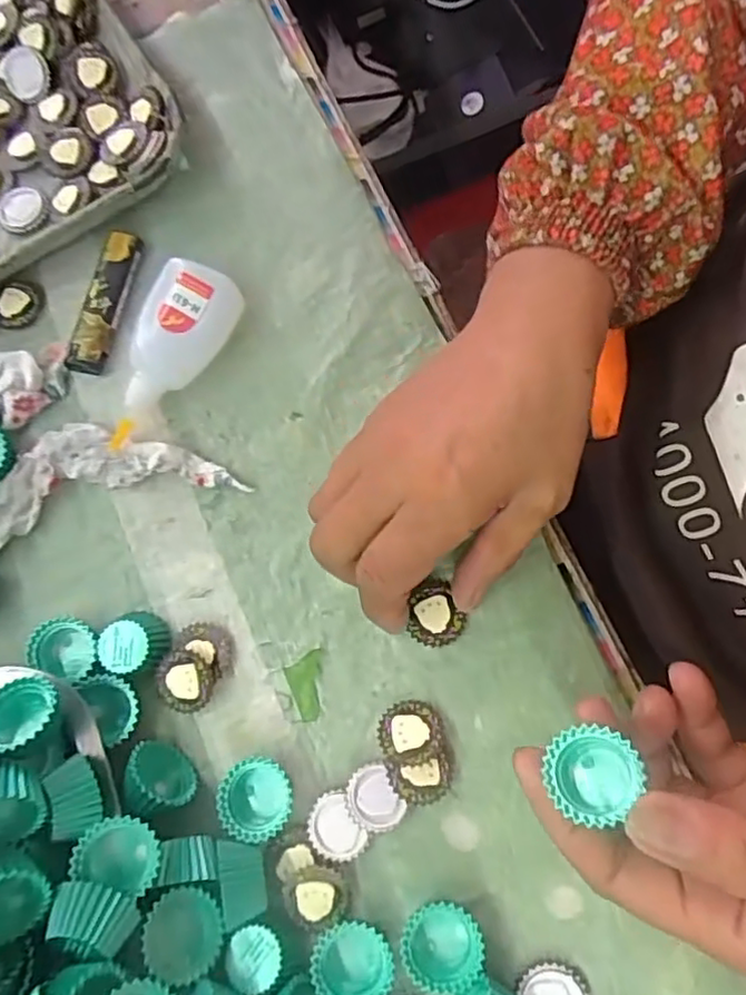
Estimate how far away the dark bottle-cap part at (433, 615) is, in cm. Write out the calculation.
Edge pixels: (434, 575), (434, 647)
Real span: about 3.3 cm
Span in pixels = 647 - 575 = 72 px
Focal length: about 690 px
Distance = focal length * real span / span in pixels = 690 * 3.3 / 72 = 31.6 cm
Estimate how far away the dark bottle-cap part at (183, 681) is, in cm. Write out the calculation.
Edge pixels: (185, 650), (185, 713)
Real span: about 2.9 cm
Span in pixels = 713 - 650 = 63 px
Distance = focal length * real span / span in pixels = 690 * 2.9 / 63 = 31.8 cm
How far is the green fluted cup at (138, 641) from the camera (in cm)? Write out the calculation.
Edge pixels: (96, 645), (170, 645)
Real span: about 3.4 cm
Span in pixels = 170 - 96 = 74 px
Distance = focal length * real span / span in pixels = 690 * 3.4 / 74 = 31.7 cm
